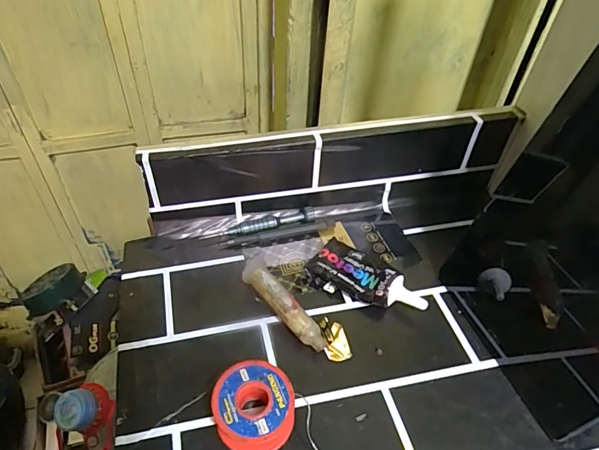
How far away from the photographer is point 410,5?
0.747m

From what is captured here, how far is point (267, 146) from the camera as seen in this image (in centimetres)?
37.6

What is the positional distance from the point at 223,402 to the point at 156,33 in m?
0.787

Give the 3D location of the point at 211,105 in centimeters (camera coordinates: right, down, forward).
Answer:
(-19.5, -26.4, 93.6)

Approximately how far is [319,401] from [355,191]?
0.208 meters

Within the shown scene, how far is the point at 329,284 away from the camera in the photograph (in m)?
0.376

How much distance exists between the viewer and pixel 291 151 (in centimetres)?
38.1

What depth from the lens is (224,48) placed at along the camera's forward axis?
0.895 meters

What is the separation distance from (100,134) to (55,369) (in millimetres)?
599

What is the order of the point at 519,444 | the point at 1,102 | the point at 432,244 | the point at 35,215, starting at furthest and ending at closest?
the point at 35,215 → the point at 1,102 → the point at 432,244 → the point at 519,444

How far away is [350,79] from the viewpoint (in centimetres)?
81.7

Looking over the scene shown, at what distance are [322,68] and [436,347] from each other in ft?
1.771

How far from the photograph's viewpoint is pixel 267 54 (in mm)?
923

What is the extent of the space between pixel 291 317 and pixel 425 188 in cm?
21.1

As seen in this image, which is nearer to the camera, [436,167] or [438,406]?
[438,406]

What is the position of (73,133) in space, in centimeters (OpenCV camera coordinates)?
(-48.7, -19.7, 88.7)

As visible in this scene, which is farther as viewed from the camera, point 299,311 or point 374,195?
point 374,195

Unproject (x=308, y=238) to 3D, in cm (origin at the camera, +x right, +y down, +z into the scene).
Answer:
(0.8, 1.3, 41.8)

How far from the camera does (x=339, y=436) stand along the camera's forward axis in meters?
0.294

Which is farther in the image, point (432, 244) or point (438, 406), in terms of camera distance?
point (432, 244)

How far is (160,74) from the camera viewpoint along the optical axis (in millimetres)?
891

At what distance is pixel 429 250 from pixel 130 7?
2.358ft

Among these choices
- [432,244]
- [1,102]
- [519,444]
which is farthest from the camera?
[1,102]
